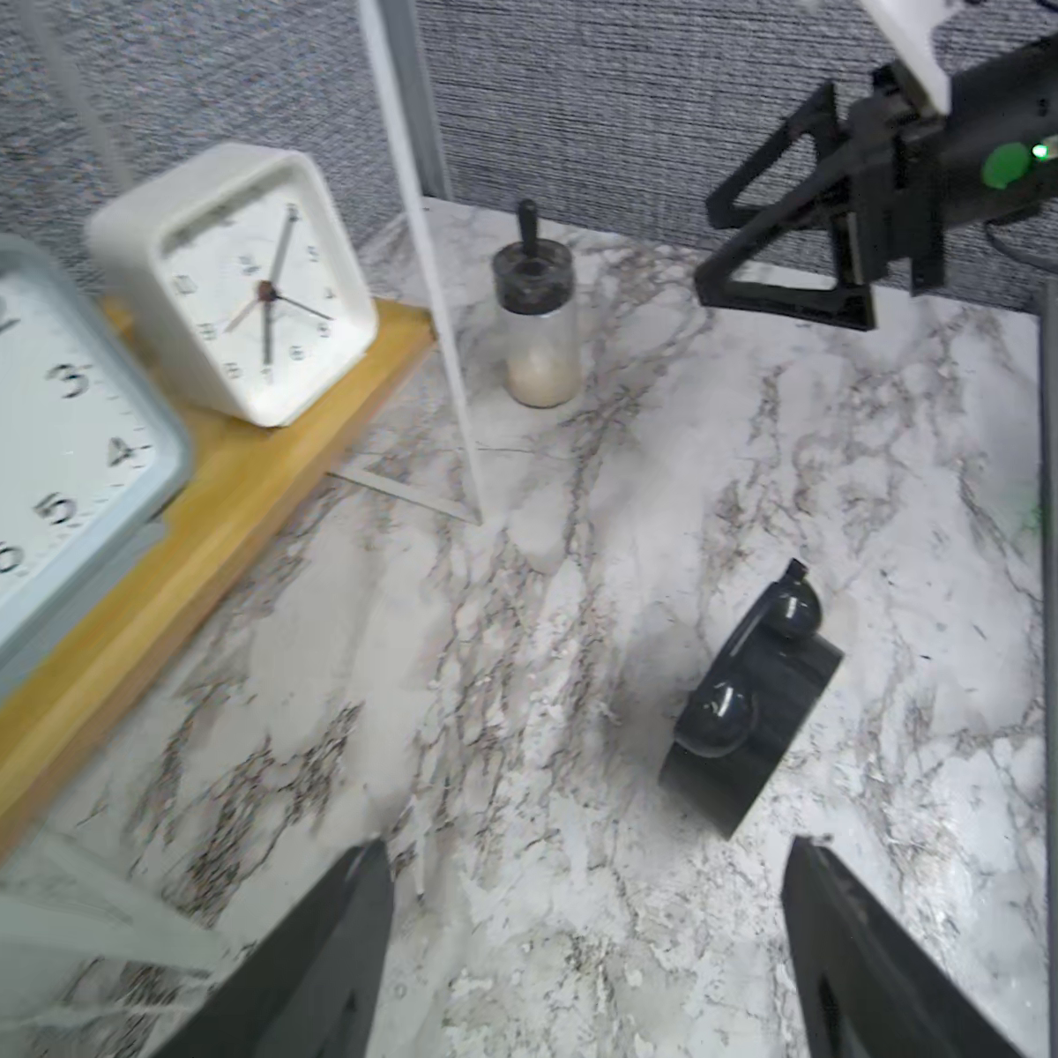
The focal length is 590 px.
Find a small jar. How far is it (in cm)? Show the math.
Location: (535, 262)
Edges: (500, 307), (574, 299)
Apparent size = sqrt((574 - 500)^2 + (307 - 299)^2) = 74 px
Physical size: about 5.6 cm
Distance from the camera = focal length * physical size / apparent size = 590 * 5.6 / 74 = 44.6 cm
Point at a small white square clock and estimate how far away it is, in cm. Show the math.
Location: (224, 251)
Edges: (149, 345), (342, 224)
Apparent size = sqrt((342 - 149)^2 + (345 - 224)^2) = 228 px
Physical size: about 9.2 cm
Distance from the camera = focal length * physical size / apparent size = 590 * 9.2 / 228 = 23.8 cm
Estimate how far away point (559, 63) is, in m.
0.64
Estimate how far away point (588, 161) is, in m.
0.70
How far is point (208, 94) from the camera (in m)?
0.53
